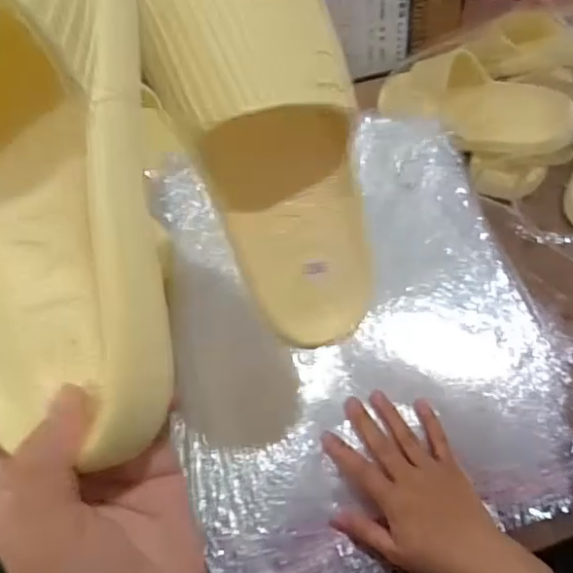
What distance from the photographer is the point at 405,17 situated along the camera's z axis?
67.6cm

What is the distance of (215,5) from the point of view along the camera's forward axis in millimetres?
272

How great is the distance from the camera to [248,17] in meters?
0.273

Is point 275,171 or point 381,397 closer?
point 275,171

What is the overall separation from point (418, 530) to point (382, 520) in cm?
2.9

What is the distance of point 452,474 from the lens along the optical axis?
45.9cm

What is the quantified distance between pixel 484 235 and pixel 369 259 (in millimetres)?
233

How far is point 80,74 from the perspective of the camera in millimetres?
193

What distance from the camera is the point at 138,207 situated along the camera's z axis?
20.8 cm

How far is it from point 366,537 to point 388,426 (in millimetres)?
89

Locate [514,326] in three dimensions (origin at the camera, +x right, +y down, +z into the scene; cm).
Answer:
(20.8, 3.6, 49.0)

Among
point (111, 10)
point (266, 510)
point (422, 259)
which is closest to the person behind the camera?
point (111, 10)

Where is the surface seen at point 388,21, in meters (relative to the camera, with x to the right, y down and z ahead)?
(0.129, -0.323, 0.676)

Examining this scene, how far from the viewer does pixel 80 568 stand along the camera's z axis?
20.6 cm

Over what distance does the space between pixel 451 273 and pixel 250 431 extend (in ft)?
0.762

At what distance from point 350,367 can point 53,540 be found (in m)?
0.326

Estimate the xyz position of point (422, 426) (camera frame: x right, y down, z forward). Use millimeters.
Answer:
(120, 120, 477)

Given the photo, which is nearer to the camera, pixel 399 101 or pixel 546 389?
pixel 546 389

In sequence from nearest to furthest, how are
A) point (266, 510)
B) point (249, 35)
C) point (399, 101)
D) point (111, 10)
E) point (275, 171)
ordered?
point (111, 10), point (249, 35), point (275, 171), point (266, 510), point (399, 101)

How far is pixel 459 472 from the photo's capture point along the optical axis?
460mm

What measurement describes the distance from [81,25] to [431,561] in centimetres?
41.7

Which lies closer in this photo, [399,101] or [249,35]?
[249,35]

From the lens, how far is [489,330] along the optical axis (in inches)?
19.51
